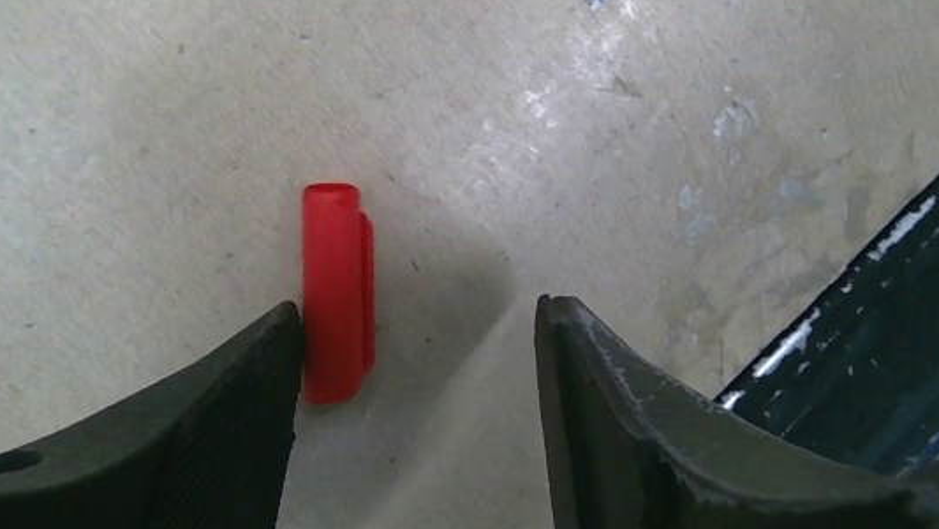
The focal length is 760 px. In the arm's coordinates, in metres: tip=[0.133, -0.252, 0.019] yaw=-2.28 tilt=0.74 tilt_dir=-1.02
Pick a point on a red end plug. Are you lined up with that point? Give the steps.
Red end plug: pixel (337, 226)
Spot straight below the gripper: (418, 293)
Gap right in the picture ≈ -0.017 m
Gap up in the picture ≈ 0.017 m
Picture right, in the arm's axes = (cos(yaw), sin(yaw)) = (cos(-2.28), sin(-2.28)) = (-0.651, -0.759)
Picture up, in the arm's axes = (-sin(yaw), cos(yaw)) = (0.759, -0.651)
Move = gap right × picture right + gap up × picture up = -0.017 × (-0.651, -0.759) + 0.017 × (0.759, -0.651) = (0.024, 0.002) m
New position = tip + move = (0.133, -0.252) + (0.024, 0.002) = (0.157, -0.250) m
Distance to move = √(0.024² + 0.002²) = 0.024 m
Lined up (within 0.02 m)? 0.024 ≥ 0.02, so no
